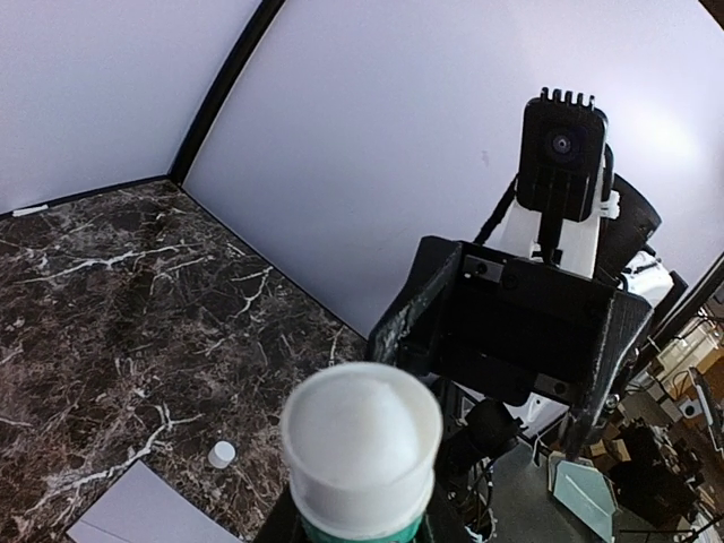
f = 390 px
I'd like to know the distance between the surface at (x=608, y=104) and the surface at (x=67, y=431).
They're about 876 mm apart.
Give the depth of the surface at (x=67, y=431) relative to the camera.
Maybe 282 mm.
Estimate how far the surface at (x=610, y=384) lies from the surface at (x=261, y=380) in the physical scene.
Around 461 mm.
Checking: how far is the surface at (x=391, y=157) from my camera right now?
Roughly 672 mm from the viewpoint.
